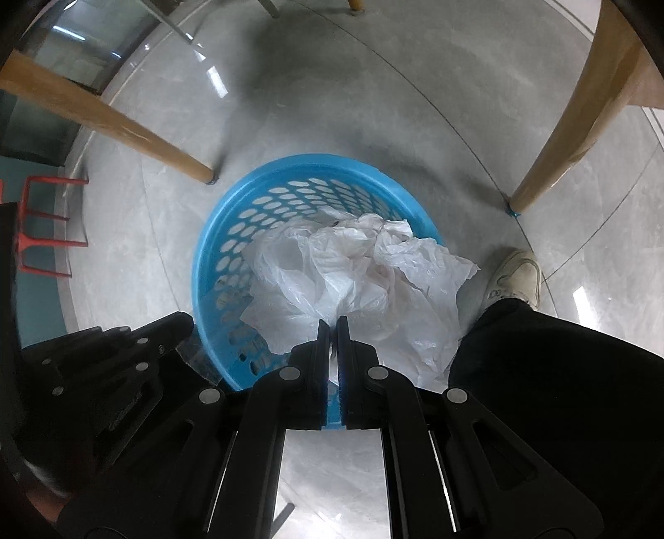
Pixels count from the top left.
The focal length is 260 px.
Measure how much further back point [299, 452] is relative to point [281, 249].
33.8 cm
closest to cam between point [291, 246] and point [419, 138]?
Point [291, 246]
How far from the camera would you say point [137, 204] is?
61.8 cm
